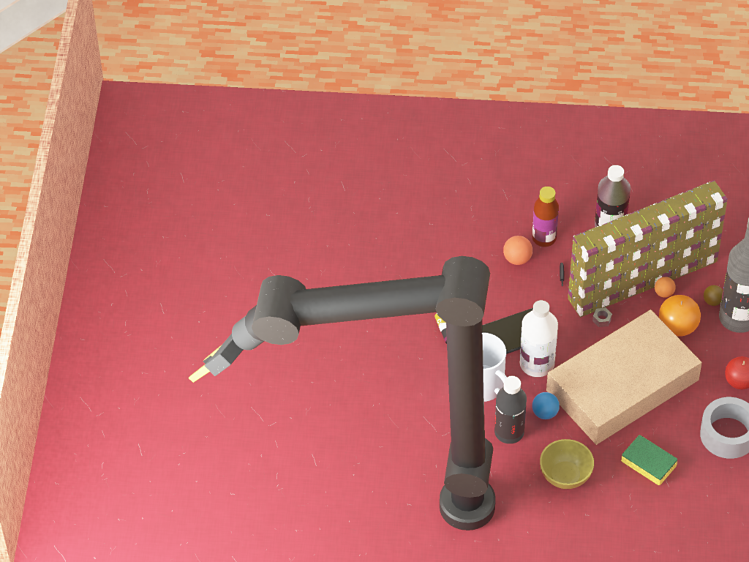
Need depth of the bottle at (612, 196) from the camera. approximately 4.88 metres
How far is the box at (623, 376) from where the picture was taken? approximately 4.70 metres
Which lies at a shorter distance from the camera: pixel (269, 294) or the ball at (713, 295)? pixel (269, 294)
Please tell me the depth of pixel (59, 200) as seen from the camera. approximately 4.81 metres
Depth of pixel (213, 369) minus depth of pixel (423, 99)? approximately -0.95 metres
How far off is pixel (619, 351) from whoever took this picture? approximately 4.73 metres
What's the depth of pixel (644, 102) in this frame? approximately 6.14 metres
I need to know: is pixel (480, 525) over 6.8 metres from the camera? nope
